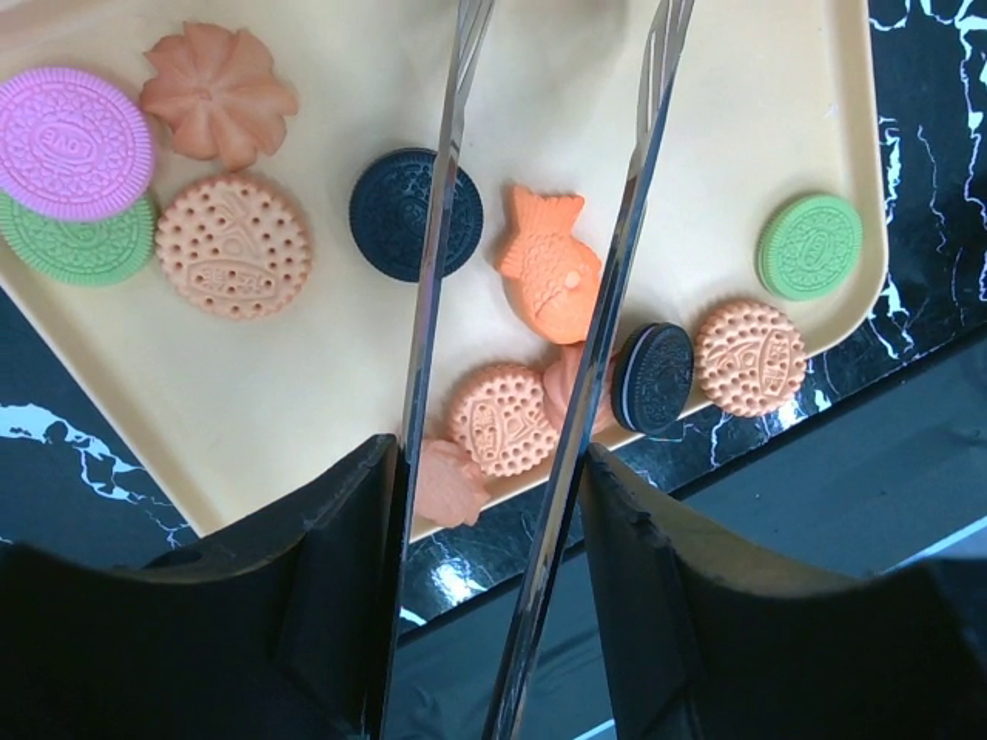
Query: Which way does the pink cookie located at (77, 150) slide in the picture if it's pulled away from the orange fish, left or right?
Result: Left.
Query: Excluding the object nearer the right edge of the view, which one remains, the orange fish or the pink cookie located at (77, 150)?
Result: The pink cookie.
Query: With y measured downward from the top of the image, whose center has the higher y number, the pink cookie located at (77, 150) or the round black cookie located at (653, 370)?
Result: The round black cookie.
